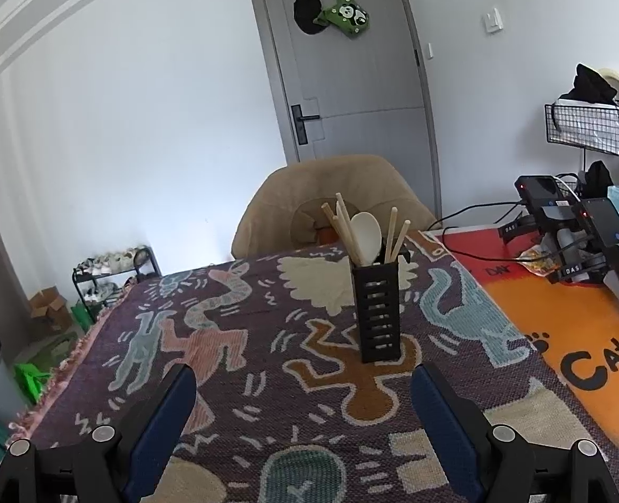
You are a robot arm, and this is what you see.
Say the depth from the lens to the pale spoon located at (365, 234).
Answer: Its depth is about 34.1 centimeters.
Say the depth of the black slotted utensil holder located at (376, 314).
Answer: Its depth is about 33.3 centimeters.
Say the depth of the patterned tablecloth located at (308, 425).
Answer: Its depth is about 28.6 centimeters.
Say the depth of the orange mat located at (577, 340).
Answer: Its depth is about 30.0 centimeters.
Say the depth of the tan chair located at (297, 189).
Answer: Its depth is about 91.4 centimeters.
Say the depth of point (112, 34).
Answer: Its depth is about 145.4 centimeters.
